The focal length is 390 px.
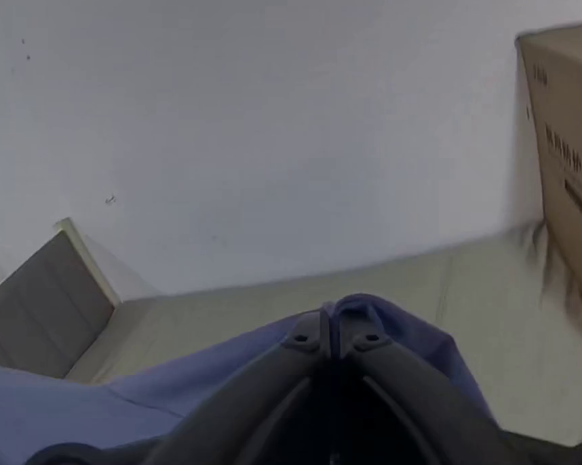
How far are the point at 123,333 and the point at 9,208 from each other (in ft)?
2.51

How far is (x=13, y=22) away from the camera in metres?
0.93

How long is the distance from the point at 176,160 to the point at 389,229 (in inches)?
24.73

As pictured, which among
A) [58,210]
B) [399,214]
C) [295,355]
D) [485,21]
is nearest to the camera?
[295,355]

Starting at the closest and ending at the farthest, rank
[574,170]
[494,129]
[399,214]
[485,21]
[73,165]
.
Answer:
1. [574,170]
2. [485,21]
3. [494,129]
4. [399,214]
5. [73,165]

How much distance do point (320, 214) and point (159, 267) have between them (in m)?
0.62

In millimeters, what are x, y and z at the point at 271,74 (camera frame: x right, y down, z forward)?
(-51, -374, 866)

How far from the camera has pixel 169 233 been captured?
1211 millimetres

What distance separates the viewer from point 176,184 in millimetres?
1103

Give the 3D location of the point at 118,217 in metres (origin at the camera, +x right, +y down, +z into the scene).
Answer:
(-0.583, -0.031, 1.231)

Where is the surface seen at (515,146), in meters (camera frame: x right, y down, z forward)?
(0.556, -0.197, 0.826)

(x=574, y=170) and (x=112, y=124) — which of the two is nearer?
(x=574, y=170)

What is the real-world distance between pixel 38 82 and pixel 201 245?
0.76 m

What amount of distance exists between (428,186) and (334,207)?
257 mm

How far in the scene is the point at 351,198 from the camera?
1001 mm

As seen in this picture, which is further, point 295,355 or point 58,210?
point 58,210

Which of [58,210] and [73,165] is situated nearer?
[73,165]

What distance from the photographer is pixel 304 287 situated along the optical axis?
1111 mm

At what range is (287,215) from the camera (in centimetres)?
107.2

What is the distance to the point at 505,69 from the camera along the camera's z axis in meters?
0.73

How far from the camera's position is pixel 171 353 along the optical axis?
3.494 feet

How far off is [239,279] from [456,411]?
1.20 m

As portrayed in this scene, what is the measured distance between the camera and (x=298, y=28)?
0.79 metres
